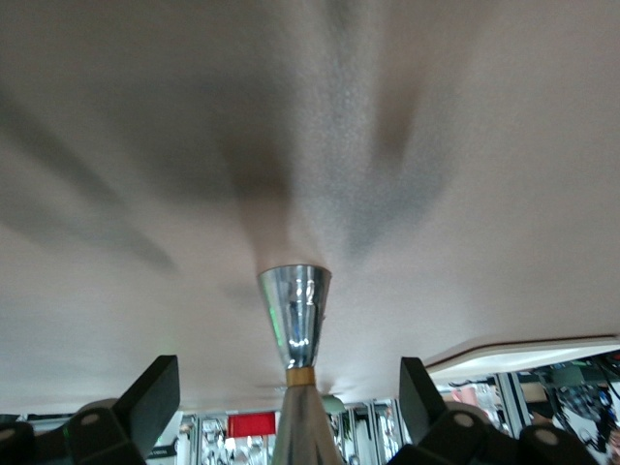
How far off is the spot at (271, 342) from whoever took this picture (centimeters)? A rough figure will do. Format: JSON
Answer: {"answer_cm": 36}
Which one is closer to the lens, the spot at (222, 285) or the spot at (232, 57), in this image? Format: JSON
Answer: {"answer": "spot at (232, 57)"}
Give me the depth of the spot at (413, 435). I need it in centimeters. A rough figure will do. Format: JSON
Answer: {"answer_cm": 13}
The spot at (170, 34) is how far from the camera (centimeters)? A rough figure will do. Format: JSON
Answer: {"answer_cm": 7}
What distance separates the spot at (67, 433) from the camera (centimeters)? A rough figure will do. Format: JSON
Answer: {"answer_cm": 10}
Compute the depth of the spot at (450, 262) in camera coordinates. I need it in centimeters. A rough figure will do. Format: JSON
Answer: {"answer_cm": 20}
